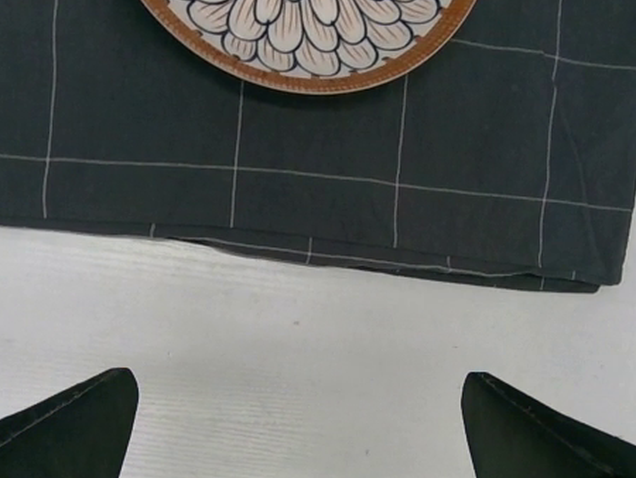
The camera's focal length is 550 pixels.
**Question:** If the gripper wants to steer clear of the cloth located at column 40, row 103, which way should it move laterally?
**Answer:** right

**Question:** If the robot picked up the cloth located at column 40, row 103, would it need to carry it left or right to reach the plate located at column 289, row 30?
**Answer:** right

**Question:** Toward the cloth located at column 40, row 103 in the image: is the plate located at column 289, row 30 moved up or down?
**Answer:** down

